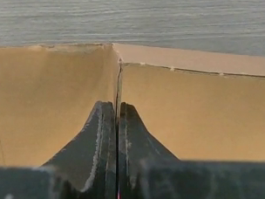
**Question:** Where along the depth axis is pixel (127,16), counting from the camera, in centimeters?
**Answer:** 34.5 centimeters

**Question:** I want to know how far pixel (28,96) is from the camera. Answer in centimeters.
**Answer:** 19.3 centimeters

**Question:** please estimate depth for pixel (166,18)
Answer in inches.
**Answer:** 13.8 inches

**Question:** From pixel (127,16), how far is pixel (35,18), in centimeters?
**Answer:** 9.2 centimeters

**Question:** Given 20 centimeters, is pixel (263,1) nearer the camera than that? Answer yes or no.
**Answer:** no

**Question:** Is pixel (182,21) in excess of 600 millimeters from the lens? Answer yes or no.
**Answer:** no

